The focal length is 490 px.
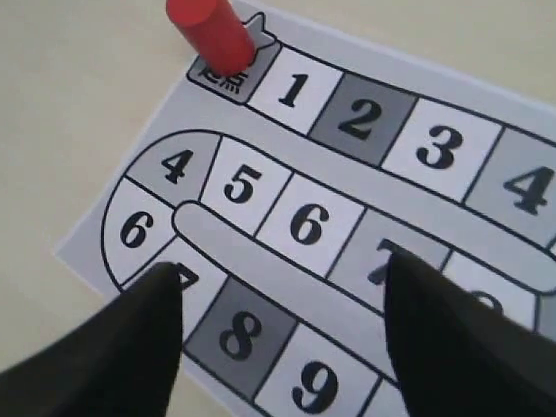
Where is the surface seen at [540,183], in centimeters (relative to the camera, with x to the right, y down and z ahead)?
(12.6, -1.2, 24.3)

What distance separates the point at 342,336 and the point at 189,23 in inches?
7.30

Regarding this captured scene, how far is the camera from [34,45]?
14.90 inches

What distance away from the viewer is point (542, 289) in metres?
0.231

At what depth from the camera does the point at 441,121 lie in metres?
0.266

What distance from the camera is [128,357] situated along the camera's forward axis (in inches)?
3.18

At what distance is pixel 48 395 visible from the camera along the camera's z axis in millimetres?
63

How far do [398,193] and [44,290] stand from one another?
0.735 feet

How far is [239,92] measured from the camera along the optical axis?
1.018ft

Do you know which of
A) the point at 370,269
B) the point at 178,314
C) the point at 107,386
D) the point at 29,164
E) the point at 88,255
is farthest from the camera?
the point at 29,164

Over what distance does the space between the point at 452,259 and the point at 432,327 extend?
166 mm

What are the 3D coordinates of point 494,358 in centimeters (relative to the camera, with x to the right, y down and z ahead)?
(3.0, 2.1, 7.2)

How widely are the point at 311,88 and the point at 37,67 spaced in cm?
22.2

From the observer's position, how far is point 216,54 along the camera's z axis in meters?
0.294

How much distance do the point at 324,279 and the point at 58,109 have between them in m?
0.232

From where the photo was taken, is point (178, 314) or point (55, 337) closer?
point (178, 314)

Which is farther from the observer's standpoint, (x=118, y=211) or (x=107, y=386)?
(x=118, y=211)

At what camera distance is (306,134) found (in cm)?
28.8

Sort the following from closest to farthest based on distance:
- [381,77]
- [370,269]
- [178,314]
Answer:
[178,314] < [370,269] < [381,77]

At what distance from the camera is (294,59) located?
304 mm

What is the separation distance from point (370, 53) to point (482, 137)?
3.20 inches

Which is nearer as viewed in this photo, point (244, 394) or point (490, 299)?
point (490, 299)

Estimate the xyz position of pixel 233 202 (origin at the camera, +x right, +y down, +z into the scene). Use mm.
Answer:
(-26, -4, 291)
